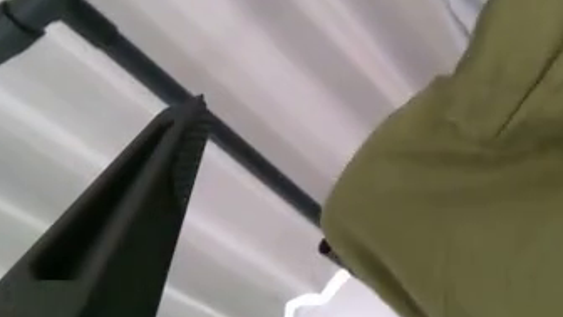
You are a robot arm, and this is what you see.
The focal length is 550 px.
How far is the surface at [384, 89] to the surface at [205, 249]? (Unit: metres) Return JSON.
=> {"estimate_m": 0.63}
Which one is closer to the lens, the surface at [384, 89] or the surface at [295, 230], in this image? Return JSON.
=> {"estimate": "surface at [384, 89]"}
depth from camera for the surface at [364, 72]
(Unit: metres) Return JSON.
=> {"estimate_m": 1.21}
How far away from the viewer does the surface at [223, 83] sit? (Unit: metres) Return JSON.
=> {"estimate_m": 1.19}
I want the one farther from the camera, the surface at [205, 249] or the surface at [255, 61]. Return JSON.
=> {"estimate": "surface at [205, 249]"}
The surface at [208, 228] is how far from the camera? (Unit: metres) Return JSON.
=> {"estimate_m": 1.43}
